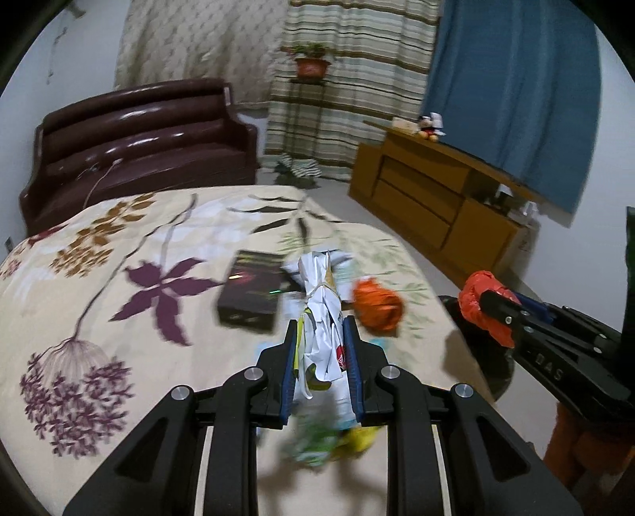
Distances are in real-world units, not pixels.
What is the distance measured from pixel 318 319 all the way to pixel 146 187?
1637mm

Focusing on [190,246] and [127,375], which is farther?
[190,246]

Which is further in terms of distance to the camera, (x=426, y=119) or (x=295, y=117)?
(x=295, y=117)

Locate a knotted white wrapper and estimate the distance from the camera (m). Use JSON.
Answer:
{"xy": [322, 318], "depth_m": 0.116}

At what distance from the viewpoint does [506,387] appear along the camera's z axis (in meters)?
0.29

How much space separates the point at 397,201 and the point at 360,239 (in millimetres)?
1344

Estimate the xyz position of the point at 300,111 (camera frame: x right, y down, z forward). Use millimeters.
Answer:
(-182, -1346, 1800)

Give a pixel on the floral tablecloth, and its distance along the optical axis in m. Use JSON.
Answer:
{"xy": [119, 254], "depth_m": 0.245}

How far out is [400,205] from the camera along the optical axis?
5.074ft

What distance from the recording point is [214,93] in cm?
162.6

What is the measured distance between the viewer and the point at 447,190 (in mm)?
1190

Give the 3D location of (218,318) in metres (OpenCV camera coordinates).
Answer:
(-0.094, 0.047, 0.205)

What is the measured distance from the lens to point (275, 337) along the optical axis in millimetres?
208

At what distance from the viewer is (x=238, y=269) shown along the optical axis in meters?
0.24

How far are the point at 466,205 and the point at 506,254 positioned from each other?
13.68 inches

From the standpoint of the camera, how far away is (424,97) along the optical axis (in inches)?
60.20

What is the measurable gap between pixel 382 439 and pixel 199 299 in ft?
0.68

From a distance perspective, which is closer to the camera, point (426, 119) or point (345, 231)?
point (345, 231)

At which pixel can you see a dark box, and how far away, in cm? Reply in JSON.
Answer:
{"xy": [250, 294], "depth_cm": 21.3}

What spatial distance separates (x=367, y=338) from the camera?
22.3 cm
